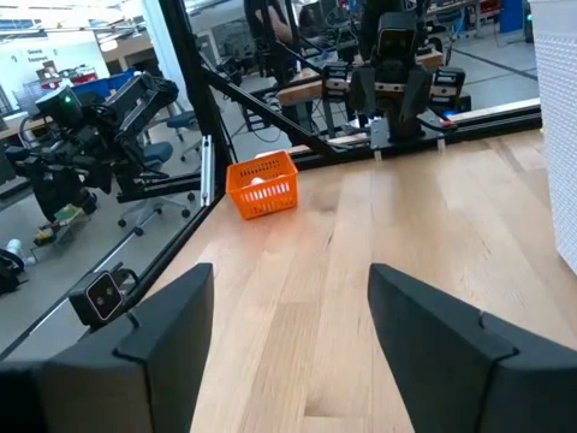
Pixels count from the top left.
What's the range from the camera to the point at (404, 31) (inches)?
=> 20.3 in
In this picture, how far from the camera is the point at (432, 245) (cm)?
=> 42.9 cm
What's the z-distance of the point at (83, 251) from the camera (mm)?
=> 3007 mm
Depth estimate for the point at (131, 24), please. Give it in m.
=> 4.882 m
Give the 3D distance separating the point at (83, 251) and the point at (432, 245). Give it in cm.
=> 315.5 cm
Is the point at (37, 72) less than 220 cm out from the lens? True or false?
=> false
